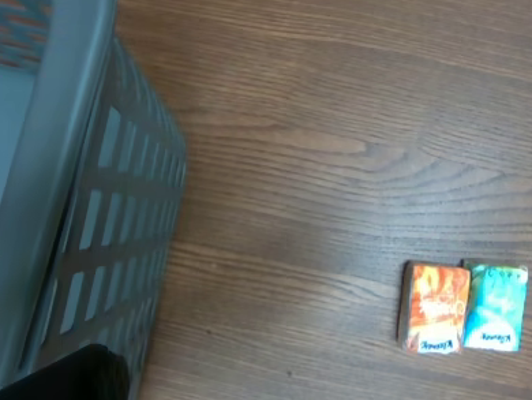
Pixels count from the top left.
pointing line of jaws within 35 mm of the grey plastic basket at 40,144
Write 1 for yes and 0 for no.
0
Compute the distance along the gripper's forward axis from the finger tips to the grey plastic basket at 40,144. [millimetres] Reply in plain English.
The along-axis distance from the fingertips to the grey plastic basket at 40,144 works out to 41 mm.
